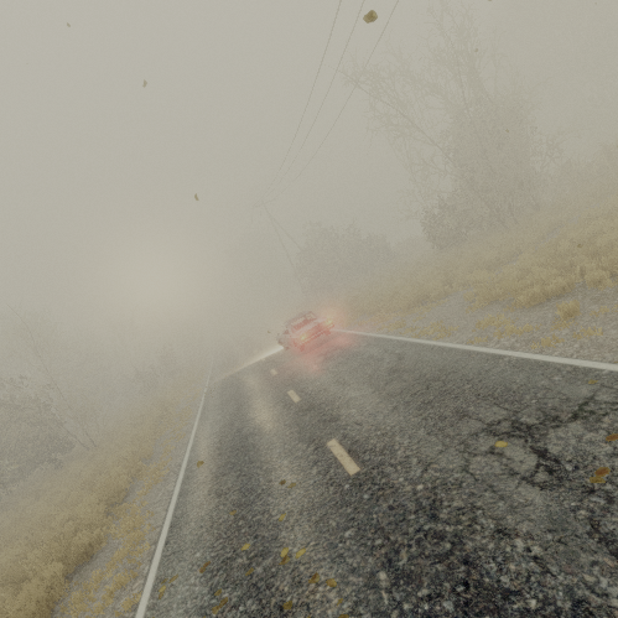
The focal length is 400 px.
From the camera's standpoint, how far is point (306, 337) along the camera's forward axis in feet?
54.2

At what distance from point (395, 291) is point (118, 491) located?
1294 cm

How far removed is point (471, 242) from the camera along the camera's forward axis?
22409 mm

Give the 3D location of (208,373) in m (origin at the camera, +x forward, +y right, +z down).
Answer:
(29.40, -7.54, 4.91)

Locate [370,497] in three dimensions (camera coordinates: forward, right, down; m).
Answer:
(5.04, 0.81, 2.46)

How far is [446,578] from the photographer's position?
133 inches

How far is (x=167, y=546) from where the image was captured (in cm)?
678

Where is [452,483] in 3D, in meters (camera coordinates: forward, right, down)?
(4.54, 1.68, 2.05)

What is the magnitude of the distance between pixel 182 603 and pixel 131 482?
8.38m

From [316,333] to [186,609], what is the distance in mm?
12334

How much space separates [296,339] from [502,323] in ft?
30.7

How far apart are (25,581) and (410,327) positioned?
1140 centimetres

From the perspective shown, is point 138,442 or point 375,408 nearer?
point 375,408

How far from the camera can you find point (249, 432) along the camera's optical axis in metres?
10.3

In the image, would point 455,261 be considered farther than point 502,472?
Yes

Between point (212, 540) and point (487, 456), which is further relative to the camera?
point (212, 540)

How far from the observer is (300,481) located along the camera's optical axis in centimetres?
640

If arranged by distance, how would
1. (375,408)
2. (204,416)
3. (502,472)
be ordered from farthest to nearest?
(204,416) > (375,408) > (502,472)

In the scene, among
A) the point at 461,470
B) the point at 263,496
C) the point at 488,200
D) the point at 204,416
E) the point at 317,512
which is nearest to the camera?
the point at 461,470

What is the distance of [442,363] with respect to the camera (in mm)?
8314
